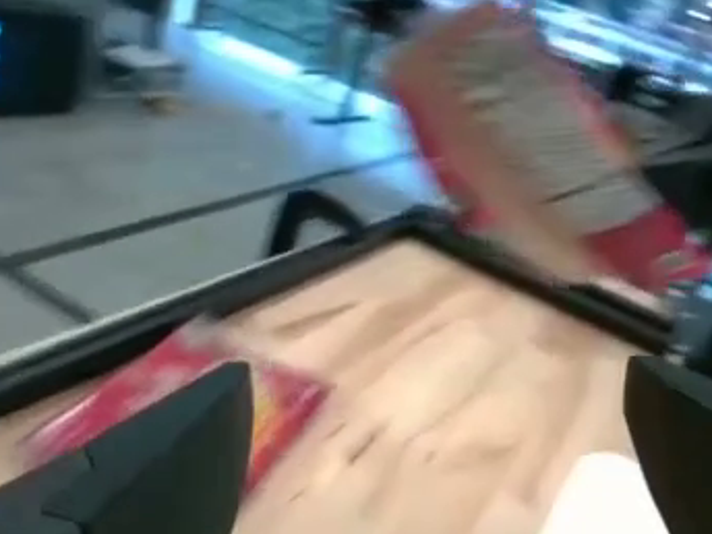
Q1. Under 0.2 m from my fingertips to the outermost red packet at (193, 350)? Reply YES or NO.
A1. NO

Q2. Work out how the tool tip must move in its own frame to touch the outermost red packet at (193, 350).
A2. left: 0.139 m, down: 0.156 m, forward: 0.323 m

